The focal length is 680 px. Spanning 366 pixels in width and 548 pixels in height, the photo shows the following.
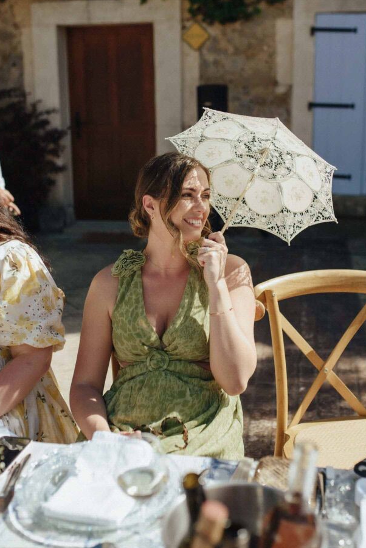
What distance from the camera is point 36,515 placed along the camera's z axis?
4.18 feet

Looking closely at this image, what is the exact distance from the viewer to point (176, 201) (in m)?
2.02

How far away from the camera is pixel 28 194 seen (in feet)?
26.5

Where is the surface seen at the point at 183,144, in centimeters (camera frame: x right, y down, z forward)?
(0, -43, 225)

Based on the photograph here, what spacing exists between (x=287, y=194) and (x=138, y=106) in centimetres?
653

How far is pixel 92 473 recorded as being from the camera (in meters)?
1.31

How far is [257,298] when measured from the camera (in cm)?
231

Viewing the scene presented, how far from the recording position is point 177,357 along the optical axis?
2.04 meters

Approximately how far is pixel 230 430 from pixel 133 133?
6839mm

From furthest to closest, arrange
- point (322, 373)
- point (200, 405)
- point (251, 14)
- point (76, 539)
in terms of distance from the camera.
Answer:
point (251, 14) → point (322, 373) → point (200, 405) → point (76, 539)

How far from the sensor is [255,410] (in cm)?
358

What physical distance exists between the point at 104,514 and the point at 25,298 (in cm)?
91

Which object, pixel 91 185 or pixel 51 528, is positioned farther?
pixel 91 185

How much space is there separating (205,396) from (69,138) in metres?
6.92

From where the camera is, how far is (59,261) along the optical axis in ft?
22.5

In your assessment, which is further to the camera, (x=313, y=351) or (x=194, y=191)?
(x=313, y=351)

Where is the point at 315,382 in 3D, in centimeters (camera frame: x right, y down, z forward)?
(46, 38, 239)

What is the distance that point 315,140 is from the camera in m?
7.90

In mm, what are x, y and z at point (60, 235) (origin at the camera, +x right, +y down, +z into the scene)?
(-1462, -464, 8174)

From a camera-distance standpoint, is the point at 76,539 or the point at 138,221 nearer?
the point at 76,539

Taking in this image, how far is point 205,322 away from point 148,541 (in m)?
0.91

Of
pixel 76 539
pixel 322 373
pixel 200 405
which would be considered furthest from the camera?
pixel 322 373

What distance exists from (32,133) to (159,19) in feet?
6.49
